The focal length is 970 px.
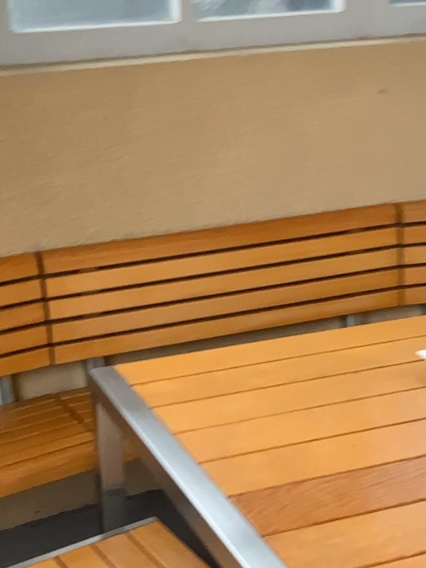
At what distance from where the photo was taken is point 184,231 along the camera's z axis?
8.97ft

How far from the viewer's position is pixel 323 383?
180cm

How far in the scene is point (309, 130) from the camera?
2.82 metres

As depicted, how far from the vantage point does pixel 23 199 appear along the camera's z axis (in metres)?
2.52

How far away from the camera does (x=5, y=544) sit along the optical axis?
255 centimetres

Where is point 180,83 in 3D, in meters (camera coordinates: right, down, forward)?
(-0.09, -0.54, 2.63)

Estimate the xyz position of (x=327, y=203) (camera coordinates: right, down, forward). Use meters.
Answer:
(0.34, -0.24, 2.91)

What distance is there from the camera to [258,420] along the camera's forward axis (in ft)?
5.38

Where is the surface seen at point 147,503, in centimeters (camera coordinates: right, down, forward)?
(-17, 58, 254)

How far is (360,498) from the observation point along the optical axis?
140 centimetres

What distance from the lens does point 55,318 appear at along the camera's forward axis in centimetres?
255

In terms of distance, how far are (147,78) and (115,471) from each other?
1.14 metres

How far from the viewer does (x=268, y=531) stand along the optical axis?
1308mm
